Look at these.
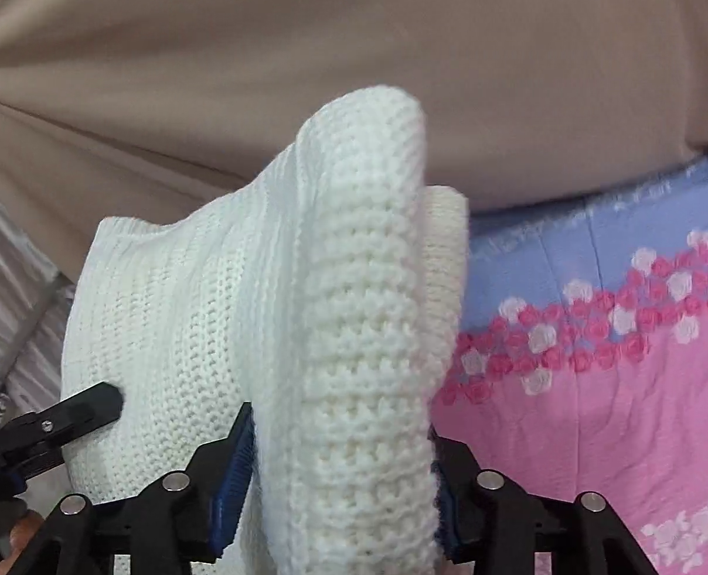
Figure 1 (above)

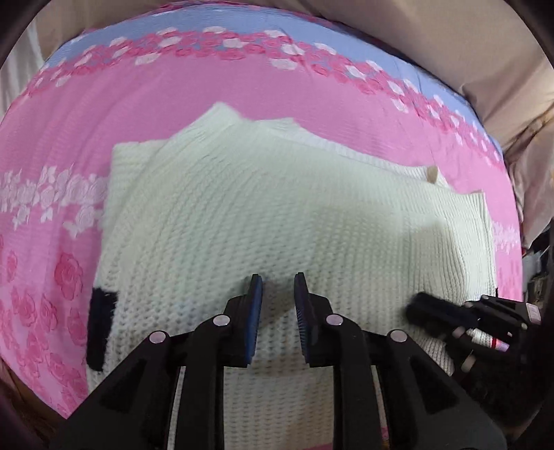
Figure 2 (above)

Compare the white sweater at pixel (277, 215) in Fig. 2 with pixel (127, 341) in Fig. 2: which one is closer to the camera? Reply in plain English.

Pixel (127, 341) in Fig. 2 is the nearer one.

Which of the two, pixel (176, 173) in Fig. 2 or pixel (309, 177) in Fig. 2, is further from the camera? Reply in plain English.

pixel (309, 177) in Fig. 2

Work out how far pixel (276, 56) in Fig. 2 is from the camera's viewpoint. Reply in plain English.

I'd say 0.226 meters.

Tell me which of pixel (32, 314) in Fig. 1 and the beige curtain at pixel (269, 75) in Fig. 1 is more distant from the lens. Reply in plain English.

Pixel (32, 314) in Fig. 1 lies farther out.

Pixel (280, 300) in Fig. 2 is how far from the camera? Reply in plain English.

Somewhere near 0.111 meters.

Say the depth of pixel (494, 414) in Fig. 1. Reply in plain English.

0.378 meters, roughly.

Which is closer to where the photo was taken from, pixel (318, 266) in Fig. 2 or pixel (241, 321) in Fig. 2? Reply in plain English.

I'd say pixel (241, 321) in Fig. 2.

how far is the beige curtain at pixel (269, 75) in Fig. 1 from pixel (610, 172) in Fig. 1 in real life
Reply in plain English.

That's roughly 0.460 meters.

